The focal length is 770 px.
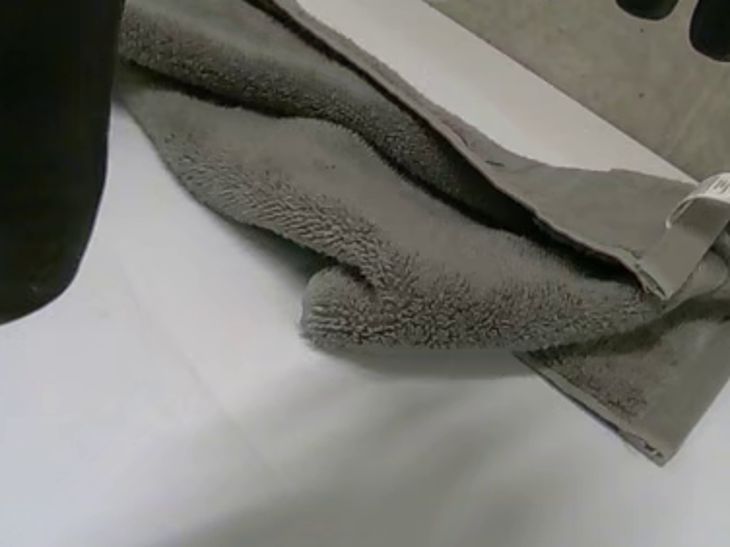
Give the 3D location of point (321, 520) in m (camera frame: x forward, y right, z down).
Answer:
(0.231, -0.012, 0.072)

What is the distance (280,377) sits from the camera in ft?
0.890

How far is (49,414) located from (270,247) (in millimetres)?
121

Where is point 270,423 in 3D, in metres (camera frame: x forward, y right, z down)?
(0.255, -0.030, 0.048)

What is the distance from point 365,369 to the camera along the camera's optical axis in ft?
0.947

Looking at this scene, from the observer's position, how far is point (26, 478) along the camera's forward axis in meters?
0.215

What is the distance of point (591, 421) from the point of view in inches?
12.29

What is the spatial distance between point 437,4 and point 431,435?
658 millimetres

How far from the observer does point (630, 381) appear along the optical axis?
33.6cm

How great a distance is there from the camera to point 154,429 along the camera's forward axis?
23.9 centimetres

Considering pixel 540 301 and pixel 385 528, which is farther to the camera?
pixel 540 301

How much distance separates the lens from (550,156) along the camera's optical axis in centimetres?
57.6

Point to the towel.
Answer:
(393, 227)

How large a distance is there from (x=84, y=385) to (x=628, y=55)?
59.7 cm

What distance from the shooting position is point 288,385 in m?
0.270

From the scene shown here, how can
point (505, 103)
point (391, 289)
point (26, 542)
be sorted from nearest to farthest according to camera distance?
point (26, 542) → point (391, 289) → point (505, 103)

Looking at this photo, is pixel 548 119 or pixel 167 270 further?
pixel 548 119

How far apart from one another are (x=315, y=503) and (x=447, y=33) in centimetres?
61.6
